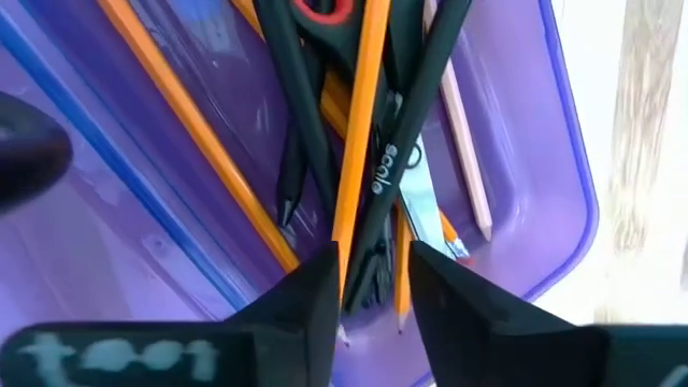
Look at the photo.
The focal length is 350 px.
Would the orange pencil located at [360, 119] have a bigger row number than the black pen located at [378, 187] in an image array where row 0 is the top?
no
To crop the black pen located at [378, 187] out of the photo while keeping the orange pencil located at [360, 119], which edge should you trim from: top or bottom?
bottom
